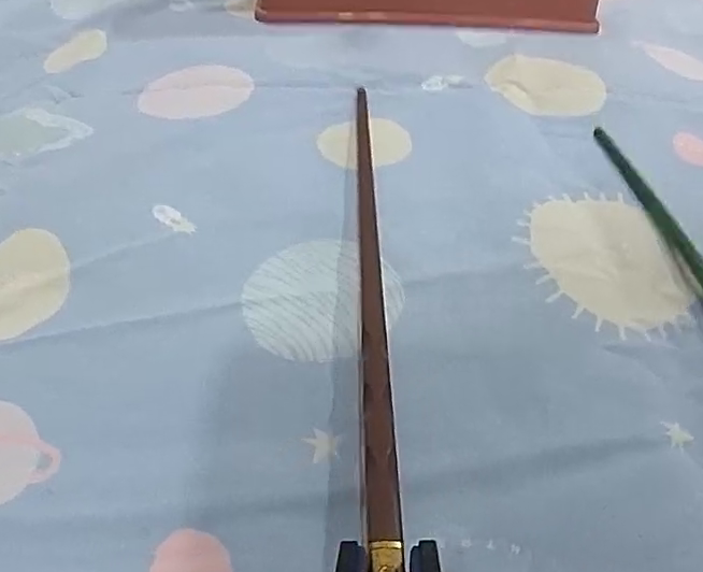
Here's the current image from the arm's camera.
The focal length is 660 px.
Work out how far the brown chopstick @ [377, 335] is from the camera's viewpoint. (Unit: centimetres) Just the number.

17

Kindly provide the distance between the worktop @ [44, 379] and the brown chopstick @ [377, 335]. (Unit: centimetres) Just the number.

9

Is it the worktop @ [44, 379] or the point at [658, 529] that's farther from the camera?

worktop @ [44, 379]

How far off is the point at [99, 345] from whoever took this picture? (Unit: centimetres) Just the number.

18

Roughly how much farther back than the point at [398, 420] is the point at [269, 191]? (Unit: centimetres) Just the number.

6

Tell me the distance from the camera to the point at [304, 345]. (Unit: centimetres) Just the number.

18

